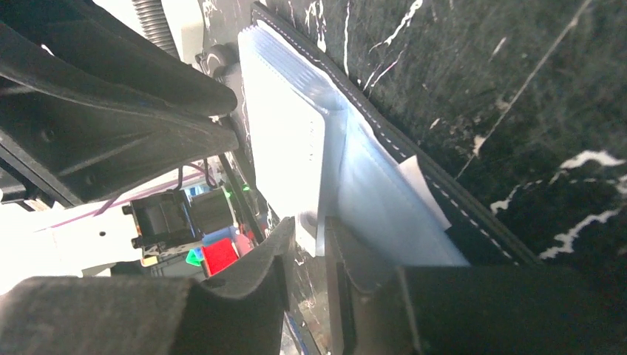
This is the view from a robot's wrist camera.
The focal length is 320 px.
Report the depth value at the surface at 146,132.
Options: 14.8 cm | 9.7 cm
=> 14.8 cm
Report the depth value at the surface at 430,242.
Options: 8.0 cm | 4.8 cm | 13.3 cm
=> 8.0 cm
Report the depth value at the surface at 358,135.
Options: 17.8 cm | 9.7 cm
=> 9.7 cm
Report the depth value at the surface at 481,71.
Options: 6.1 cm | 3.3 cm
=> 6.1 cm
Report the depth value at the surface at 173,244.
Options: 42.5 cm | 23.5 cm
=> 42.5 cm
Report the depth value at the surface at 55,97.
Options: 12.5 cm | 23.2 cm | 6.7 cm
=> 12.5 cm
